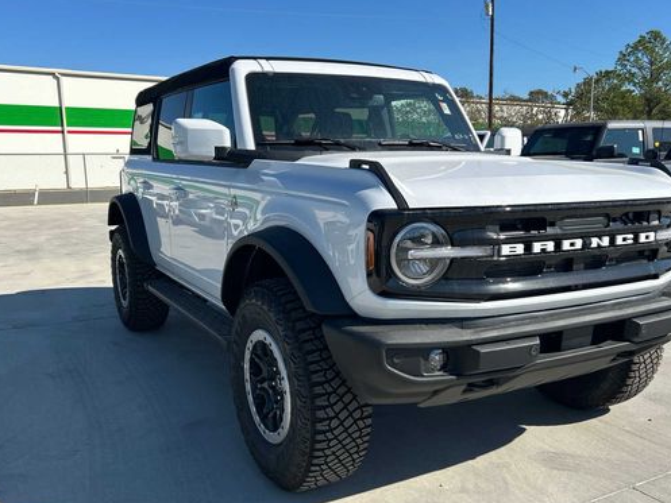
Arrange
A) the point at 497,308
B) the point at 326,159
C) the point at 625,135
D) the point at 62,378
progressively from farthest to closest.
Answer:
the point at 625,135, the point at 62,378, the point at 326,159, the point at 497,308

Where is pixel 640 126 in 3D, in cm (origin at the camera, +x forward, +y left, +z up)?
(1113, -524, 215)

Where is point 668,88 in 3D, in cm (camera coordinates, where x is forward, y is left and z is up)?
(4301, -2212, 1082)

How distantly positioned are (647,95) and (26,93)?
37.5 metres

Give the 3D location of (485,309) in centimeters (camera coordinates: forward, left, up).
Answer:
(241, -56, -22)

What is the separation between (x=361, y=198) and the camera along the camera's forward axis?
239 centimetres

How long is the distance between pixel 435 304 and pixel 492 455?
1.26m

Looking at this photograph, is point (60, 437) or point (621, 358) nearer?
point (621, 358)

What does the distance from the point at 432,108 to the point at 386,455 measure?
2.24 m

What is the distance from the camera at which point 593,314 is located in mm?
2589

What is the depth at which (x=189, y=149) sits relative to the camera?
10.6 ft

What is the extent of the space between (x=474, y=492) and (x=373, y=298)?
3.75ft

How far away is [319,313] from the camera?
2.44m

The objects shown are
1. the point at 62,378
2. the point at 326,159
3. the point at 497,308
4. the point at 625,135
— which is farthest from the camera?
the point at 625,135

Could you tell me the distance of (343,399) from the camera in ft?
8.45

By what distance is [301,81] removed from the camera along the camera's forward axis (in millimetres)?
3805

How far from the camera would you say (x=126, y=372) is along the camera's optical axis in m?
4.53

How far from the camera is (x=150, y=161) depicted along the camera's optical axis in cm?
524

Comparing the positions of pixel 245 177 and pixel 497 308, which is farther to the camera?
pixel 245 177

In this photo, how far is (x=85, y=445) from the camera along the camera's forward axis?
11.1ft

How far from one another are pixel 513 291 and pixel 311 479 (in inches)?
45.0

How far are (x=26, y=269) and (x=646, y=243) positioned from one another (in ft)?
26.5

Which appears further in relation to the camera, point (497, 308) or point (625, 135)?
point (625, 135)
